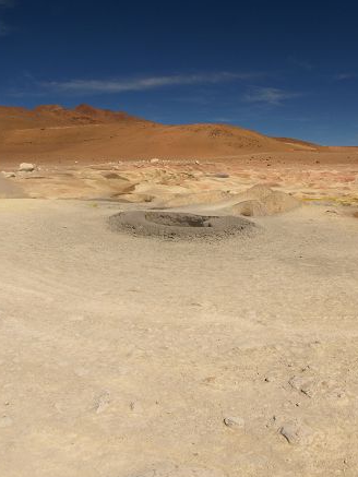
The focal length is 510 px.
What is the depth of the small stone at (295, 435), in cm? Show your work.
Endpoints: (279, 433), (311, 433)
Physical span ≈ 20.8 cm
Span in pixels = 311 − 279 = 32 px
Distance from the camera = focal length × physical span ÷ span in pixels = 510 × 20.8 ÷ 32 = 331.5 cm
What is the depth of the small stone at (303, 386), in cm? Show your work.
Endpoints: (290, 386), (317, 386)
Physical span ≈ 21.2 cm
Span in pixels = 317 − 290 = 27 px
Distance from the camera = focal length × physical span ÷ span in pixels = 510 × 21.2 ÷ 27 = 400.4 cm
